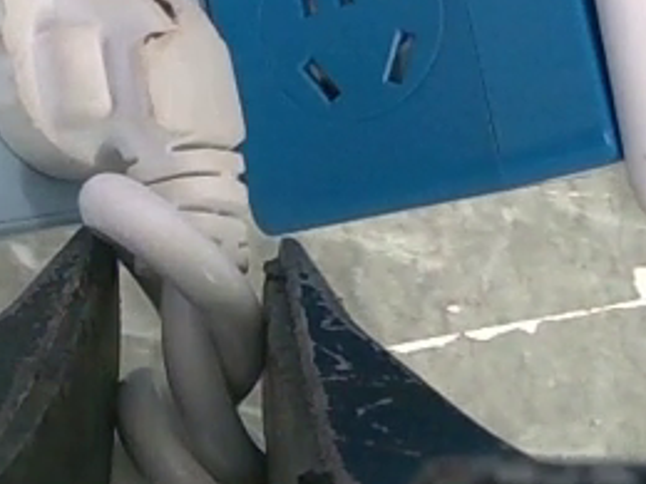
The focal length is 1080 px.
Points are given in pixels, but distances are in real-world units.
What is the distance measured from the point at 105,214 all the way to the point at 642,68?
7.6 cm

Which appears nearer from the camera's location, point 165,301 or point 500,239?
point 165,301

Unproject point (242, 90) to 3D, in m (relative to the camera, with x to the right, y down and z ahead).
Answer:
(-0.013, -0.025, 0.173)

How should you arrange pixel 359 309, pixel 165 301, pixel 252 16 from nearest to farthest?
pixel 165 301
pixel 252 16
pixel 359 309

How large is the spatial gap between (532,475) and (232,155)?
0.315 feet

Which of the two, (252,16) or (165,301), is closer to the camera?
(165,301)

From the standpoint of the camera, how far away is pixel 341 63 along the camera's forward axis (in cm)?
16.5

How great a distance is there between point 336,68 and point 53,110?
58 mm

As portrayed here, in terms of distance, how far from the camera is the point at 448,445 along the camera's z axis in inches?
3.25

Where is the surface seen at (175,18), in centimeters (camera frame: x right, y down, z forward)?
(-1.8, -2.8, 12.9)

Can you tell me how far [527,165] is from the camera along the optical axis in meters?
0.16

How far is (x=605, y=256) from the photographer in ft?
1.08

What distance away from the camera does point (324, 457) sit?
0.08 m

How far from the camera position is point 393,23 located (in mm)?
161

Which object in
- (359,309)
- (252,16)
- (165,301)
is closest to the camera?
(165,301)

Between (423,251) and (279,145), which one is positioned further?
(423,251)

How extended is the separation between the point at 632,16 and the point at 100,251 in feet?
0.26

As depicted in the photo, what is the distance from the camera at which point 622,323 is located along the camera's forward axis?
0.33 metres

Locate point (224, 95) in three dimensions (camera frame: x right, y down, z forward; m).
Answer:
(-0.012, -0.018, 0.131)

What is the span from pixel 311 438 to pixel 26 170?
0.06 meters

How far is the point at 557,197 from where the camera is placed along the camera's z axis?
0.32 meters

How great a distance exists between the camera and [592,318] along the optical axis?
33.1 cm

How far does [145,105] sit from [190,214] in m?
0.01
